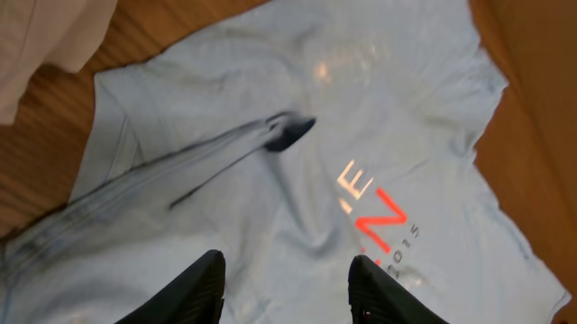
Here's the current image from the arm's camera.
how much further does the gripper need to advance to be level with the T-shirt at (375, 67)
[centimeters]
Answer:
18.9 centimetres
What's the image-vertical offset of the T-shirt at (375, 67) from the gripper's line in the wrist camera? [centimeters]
Answer:
Up: 3.6 centimetres
Lateral offset direction of the T-shirt at (375, 67) relative to the TCP: left or right?
Answer:
Right
